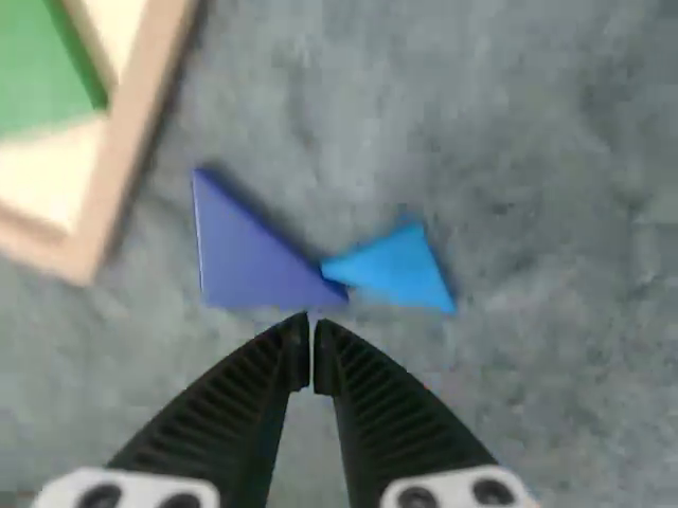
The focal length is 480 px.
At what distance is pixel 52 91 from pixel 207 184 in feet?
0.150

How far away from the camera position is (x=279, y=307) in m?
0.164

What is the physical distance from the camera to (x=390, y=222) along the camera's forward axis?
153 mm

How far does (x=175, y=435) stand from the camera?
8.5 cm

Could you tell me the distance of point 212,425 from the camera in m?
0.088

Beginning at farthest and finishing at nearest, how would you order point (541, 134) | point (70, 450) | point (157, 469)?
point (70, 450)
point (541, 134)
point (157, 469)

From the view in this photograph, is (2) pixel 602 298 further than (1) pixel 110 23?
Yes

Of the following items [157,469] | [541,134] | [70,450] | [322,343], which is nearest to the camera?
[157,469]

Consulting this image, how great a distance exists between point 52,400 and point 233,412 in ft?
0.424

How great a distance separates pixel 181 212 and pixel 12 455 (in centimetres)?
13.3

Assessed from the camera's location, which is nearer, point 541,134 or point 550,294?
point 541,134

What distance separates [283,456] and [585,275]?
133 mm

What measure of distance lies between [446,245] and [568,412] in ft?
0.281

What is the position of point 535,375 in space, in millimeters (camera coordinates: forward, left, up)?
(176, -68, -44)

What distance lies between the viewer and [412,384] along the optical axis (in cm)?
10.2

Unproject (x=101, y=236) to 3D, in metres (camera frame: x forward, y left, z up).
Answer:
(0.146, 0.075, 0.005)

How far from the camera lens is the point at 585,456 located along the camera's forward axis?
0.192 m

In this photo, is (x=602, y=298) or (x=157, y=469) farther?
(x=602, y=298)

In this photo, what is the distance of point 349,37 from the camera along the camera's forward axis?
132 millimetres

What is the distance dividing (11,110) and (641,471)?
0.840ft

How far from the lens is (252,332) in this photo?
0.555ft

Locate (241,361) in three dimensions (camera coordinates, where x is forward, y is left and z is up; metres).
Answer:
(0.106, 0.024, -0.024)

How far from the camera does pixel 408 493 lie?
0.241 feet
